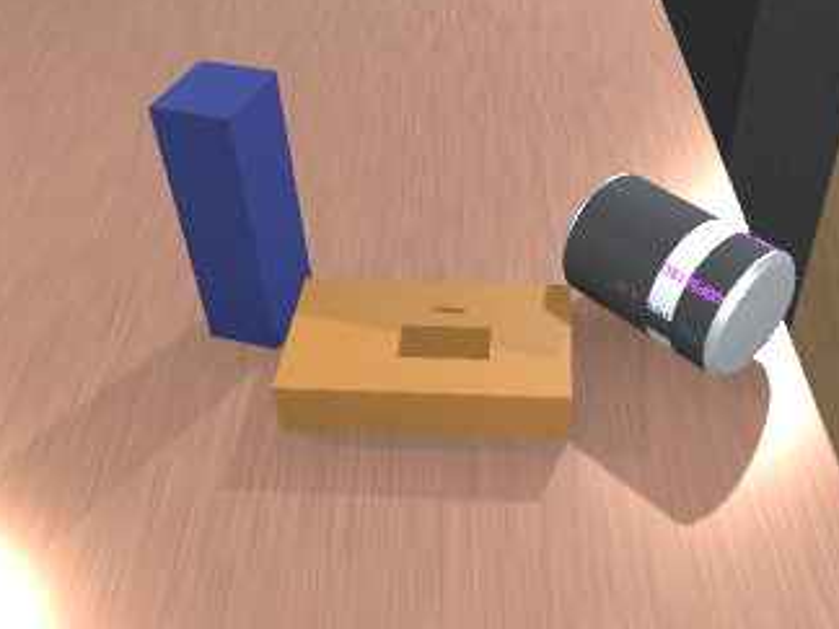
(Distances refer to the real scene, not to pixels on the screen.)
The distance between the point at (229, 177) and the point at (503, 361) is 16.3 centimeters.
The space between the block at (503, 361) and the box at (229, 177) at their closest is 0.7 centimeters.
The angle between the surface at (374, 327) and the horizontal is 0°.
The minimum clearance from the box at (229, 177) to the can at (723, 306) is 14.7 centimeters.
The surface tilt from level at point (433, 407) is 89°.
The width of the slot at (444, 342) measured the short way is 2.5 centimeters.
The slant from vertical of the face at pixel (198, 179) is 0°.
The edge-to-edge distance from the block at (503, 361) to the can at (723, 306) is 0.7 centimeters.
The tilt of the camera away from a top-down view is 50°.
